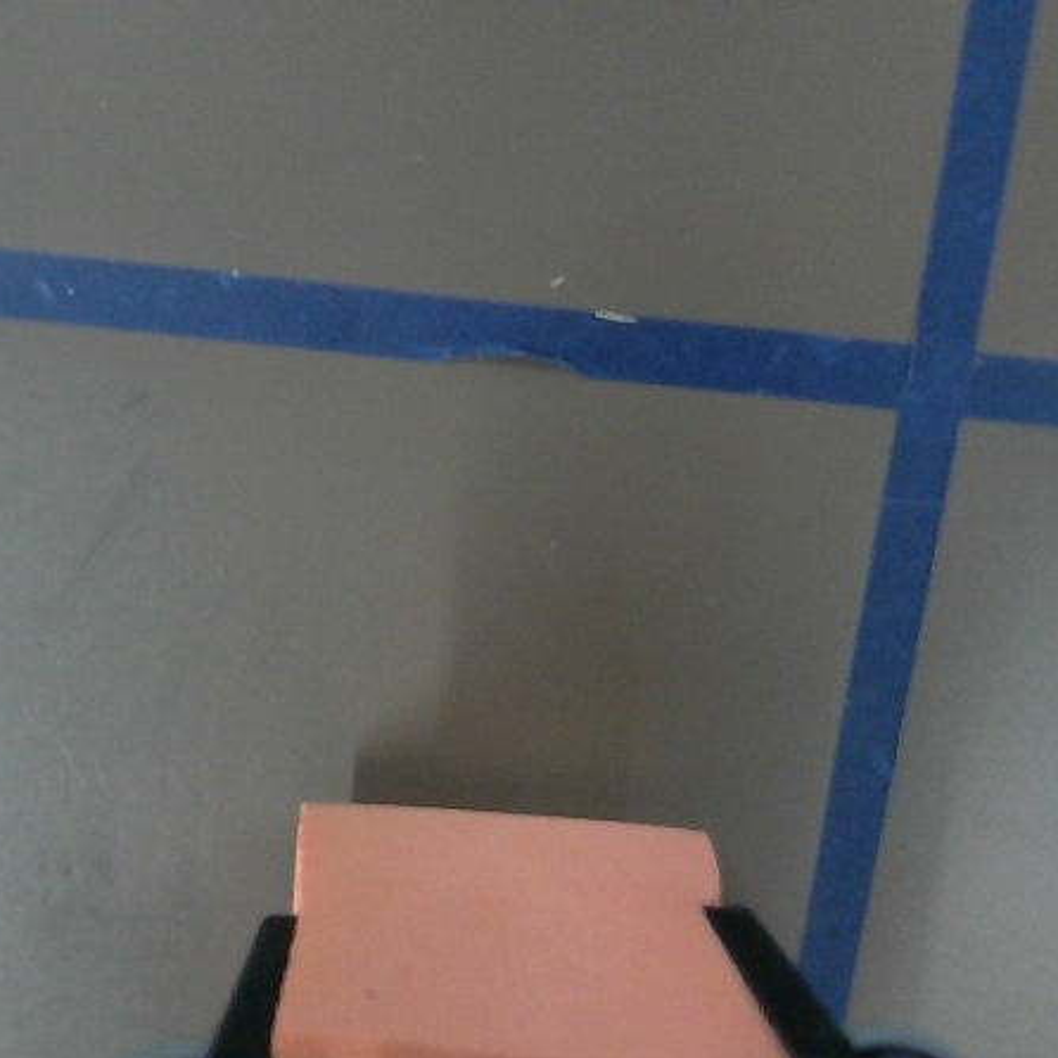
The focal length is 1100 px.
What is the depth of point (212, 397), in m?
0.169
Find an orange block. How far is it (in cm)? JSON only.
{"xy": [504, 973], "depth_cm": 13.1}
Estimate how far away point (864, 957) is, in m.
0.188
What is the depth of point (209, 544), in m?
0.173
